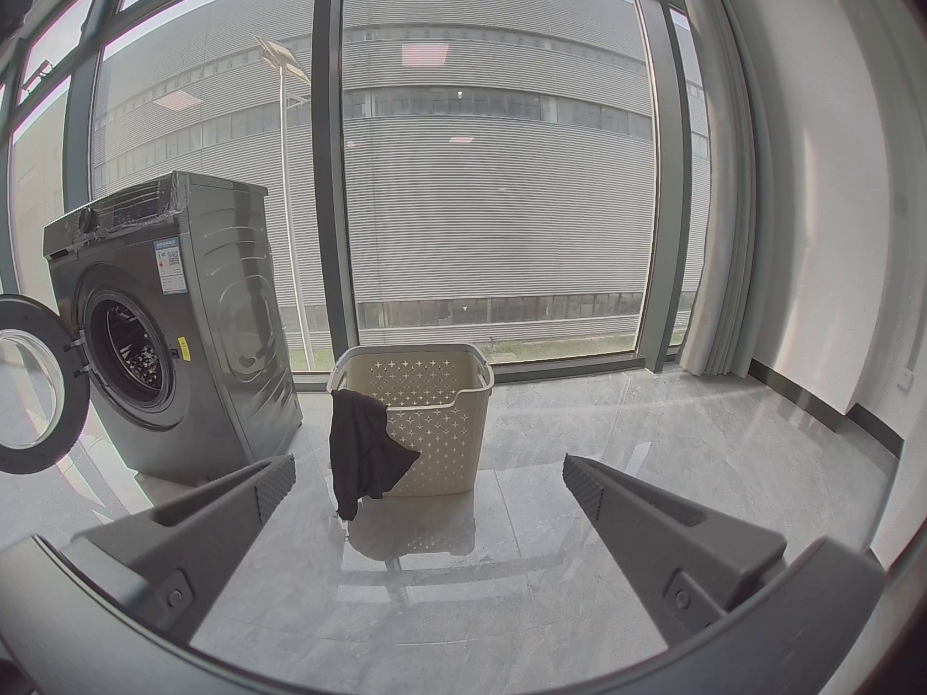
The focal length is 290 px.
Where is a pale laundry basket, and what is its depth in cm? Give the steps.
Location: (433, 390)
Endpoints: (409, 344), (413, 495)
Span in pixels = √((413 - 409)² + (495 - 344)²) = 151 px
Physical span ≈ 42.0 cm
Distance = focal length · physical span / span in pixels = 290 · 42.0 / 151 = 80.7 cm
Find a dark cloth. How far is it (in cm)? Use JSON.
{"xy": [367, 460], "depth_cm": 59.3}
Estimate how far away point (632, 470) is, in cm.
69.1
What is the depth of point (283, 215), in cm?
102.7
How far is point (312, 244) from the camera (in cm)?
106.7
